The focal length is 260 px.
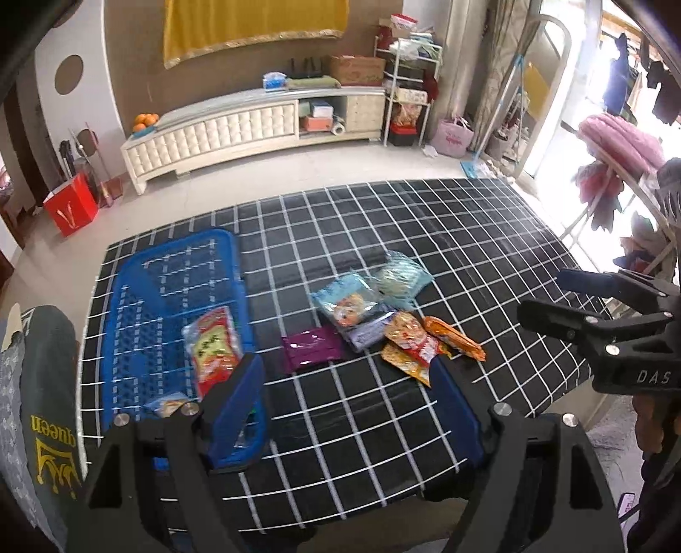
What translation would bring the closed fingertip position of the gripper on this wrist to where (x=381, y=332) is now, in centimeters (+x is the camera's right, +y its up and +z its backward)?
(4.9, -2.7, -20.9)

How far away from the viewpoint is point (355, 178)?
135.1cm

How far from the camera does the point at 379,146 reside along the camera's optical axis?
162.5 cm

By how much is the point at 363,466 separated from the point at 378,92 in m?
1.822

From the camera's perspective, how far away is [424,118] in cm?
152.2

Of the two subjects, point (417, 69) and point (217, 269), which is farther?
point (417, 69)

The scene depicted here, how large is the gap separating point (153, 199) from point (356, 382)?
1624mm

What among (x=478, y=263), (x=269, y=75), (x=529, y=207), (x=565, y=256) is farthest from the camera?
(x=269, y=75)

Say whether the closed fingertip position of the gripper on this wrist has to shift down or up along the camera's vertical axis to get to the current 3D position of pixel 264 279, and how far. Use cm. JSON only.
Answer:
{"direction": "up", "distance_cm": 4.4}

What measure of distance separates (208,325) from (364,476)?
28.2 cm

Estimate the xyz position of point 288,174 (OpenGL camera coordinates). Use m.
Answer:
(-0.314, 0.622, -1.350)

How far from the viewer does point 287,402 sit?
0.295 metres

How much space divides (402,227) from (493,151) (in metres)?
1.998

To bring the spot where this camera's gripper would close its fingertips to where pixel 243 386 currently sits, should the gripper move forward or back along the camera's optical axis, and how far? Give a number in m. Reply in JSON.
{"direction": "back", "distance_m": 0.039}

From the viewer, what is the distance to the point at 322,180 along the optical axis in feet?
4.352

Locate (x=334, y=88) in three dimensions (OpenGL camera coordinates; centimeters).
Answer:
(-6.2, 119.5, -125.6)

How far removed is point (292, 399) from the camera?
29.7cm

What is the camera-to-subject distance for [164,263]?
407 millimetres

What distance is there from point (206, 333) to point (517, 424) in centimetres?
35.0

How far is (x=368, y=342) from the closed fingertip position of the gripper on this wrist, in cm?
20.7

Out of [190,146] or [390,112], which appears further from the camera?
[390,112]

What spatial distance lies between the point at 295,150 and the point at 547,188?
182.6 cm

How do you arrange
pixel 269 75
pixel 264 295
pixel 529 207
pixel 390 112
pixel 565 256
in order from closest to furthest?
pixel 264 295, pixel 565 256, pixel 529 207, pixel 269 75, pixel 390 112

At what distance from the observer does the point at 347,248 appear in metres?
0.449

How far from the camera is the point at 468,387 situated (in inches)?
3.30

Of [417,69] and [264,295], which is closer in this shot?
[264,295]

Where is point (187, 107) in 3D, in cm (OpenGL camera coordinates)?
(-100.7, 113.7, -115.6)
